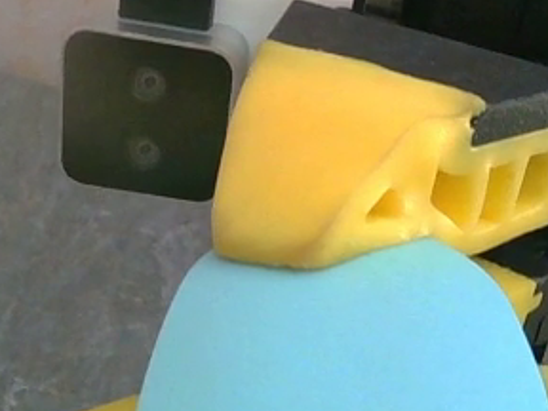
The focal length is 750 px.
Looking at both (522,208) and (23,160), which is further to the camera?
(23,160)

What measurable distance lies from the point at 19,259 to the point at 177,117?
43.0cm

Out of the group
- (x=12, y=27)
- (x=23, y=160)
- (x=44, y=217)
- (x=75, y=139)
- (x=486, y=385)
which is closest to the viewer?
(x=486, y=385)

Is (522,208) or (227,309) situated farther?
(522,208)

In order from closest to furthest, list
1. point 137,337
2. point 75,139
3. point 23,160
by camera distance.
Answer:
point 75,139 → point 137,337 → point 23,160

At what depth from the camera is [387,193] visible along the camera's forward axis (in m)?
0.09

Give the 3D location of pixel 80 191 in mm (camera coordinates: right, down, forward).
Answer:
(-162, -13, 650)

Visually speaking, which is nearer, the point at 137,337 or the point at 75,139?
the point at 75,139

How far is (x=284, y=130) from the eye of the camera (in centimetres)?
9.4

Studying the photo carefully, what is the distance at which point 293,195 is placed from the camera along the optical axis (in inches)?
3.49

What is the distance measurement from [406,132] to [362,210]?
1.1cm

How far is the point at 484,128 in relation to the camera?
0.315ft

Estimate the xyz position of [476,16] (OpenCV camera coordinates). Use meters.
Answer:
(0.041, -0.038, 0.146)

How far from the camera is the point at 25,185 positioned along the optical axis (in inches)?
25.46

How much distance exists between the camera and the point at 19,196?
634 millimetres

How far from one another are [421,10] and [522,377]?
0.336 feet

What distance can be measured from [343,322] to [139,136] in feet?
0.38

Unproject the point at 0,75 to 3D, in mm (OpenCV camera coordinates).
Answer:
(-283, -137, 793)

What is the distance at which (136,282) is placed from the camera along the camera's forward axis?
1.871ft

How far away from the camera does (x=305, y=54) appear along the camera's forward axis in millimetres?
105

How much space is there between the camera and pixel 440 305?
8.2cm

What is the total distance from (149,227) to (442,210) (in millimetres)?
540

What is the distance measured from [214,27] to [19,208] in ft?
1.58
